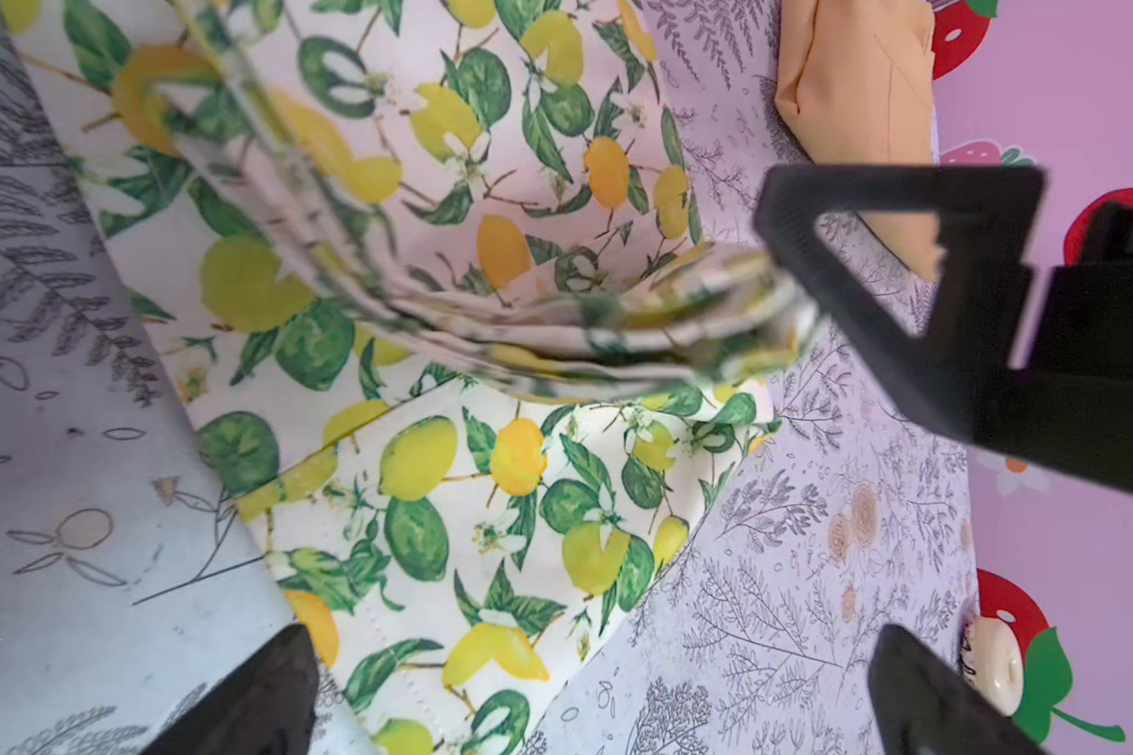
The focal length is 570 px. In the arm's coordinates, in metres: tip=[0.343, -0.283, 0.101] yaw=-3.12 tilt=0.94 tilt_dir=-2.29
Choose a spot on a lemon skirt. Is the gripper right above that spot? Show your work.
Lemon skirt: at (466, 148)
Where the gripper would land: (378, 571)
Gap right in the image: about 0.012 m
Gap up in the image: about 0.113 m
Image right, in the arm's axes = (cos(yaw), sin(yaw)) = (cos(-3.12), sin(-3.12)) = (-1.000, -0.022)
Image up, in the arm's axes = (-sin(yaw), cos(yaw)) = (0.022, -1.000)
Move = gap right * image right + gap up * image up = 0.012 * (-1.000, -0.022) + 0.113 * (0.022, -1.000) = (-0.010, -0.113) m
Target = tip + move = (0.343, -0.283) + (-0.010, -0.113) = (0.333, -0.396) m
Distance to move = sqrt((-0.010)^2 + (-0.113)^2) = 0.113 m
Lined up (within 0.02 m)? 0.113 >= 0.02, so no
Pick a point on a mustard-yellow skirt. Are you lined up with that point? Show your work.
Mustard-yellow skirt: at (854, 42)
Where the gripper would land: (378, 571)
Gap right in the image: about 0.257 m
Gap up in the image: about 0.250 m
Image right, in the arm's axes = (cos(yaw), sin(yaw)) = (cos(-3.12), sin(-3.12)) = (-1.000, -0.022)
Image up, in the arm's axes = (-sin(yaw), cos(yaw)) = (0.022, -1.000)
Move = gap right * image right + gap up * image up = 0.257 * (-1.000, -0.022) + 0.250 * (0.022, -1.000) = (-0.252, -0.256) m
Target = tip + move = (0.343, -0.283) + (-0.252, -0.256) = (0.091, -0.539) m
Distance to move = sqrt((-0.252)^2 + (-0.256)^2) = 0.359 m
Lined up (within 0.02 m)? 0.359 >= 0.02, so no
